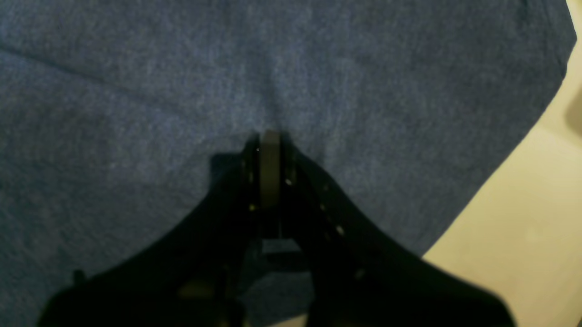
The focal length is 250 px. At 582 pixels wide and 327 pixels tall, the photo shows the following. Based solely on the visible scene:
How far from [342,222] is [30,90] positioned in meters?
0.130

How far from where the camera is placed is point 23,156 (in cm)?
10.2

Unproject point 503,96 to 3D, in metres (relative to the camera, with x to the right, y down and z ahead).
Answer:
(0.108, -0.034, 0.126)

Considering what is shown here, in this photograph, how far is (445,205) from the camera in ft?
0.447

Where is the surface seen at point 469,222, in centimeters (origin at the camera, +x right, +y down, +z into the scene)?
(10.2, 3.4, 14.2)

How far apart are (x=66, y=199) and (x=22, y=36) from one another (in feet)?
0.221

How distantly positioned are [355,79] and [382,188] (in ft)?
0.184

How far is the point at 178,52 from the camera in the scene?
0.104 meters

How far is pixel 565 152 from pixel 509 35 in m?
0.075

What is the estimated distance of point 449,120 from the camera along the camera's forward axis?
0.124 meters

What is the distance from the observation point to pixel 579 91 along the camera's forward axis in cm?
12.8

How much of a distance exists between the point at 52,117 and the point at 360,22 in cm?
13.6

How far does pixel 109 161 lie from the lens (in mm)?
108

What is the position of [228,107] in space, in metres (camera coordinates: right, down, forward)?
(-0.028, -0.025, 0.112)

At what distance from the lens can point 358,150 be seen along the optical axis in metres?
0.121

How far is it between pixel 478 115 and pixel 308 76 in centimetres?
9.0

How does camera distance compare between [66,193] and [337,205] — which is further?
[66,193]

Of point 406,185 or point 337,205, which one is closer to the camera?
point 337,205

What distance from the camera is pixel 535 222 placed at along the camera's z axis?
0.476 feet

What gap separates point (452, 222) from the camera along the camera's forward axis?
14.0 centimetres

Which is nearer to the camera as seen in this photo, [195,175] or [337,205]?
[337,205]
